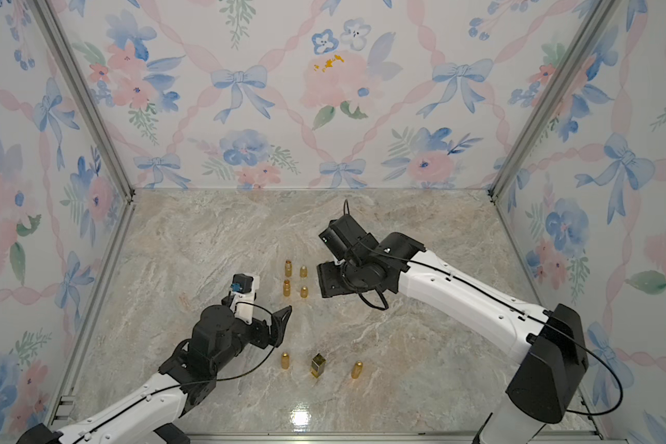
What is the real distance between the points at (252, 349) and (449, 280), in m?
0.54
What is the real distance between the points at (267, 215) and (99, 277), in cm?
51.0
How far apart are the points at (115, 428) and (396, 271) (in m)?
0.42
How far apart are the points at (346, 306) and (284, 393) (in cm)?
26.1
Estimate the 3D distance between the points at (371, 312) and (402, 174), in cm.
48.7
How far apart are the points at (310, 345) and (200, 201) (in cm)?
57.0
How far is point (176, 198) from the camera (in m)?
1.22
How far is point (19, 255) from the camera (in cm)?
77.0
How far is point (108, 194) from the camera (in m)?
1.17
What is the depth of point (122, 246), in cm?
112.8
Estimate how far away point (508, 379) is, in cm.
87.0
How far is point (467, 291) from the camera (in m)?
0.51
